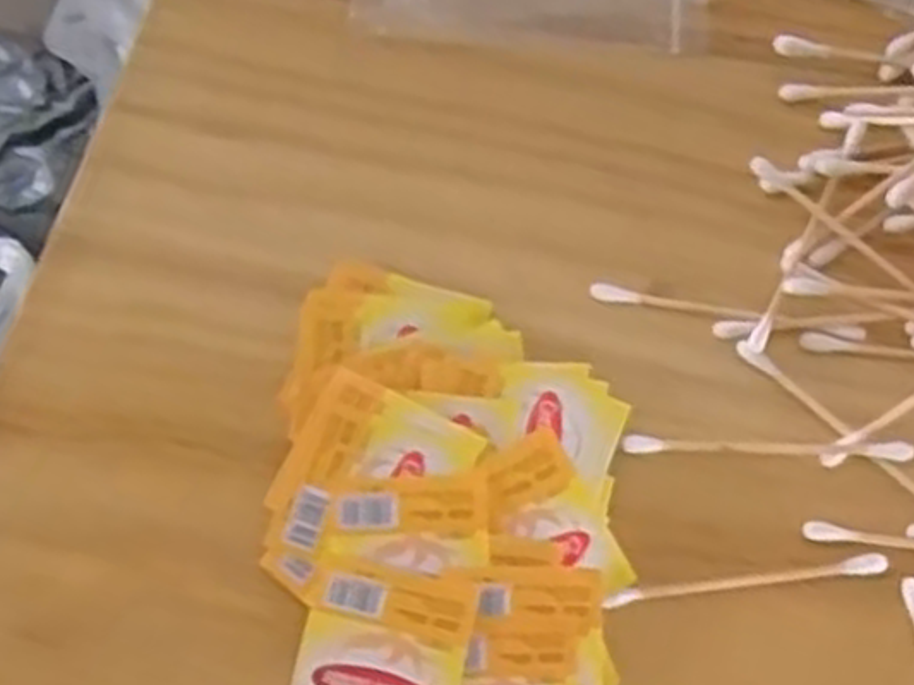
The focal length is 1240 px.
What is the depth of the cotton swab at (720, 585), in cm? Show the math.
Endpoints: (602, 605), (889, 561)
Physical size: about 7.1 cm
Apparent size = sqrt((889 - 602)^2 + (605 - 561)^2) = 290 px
Distance from the camera = focal length * physical size / apparent size = 1240 * 7.1 / 290 = 30.4 cm
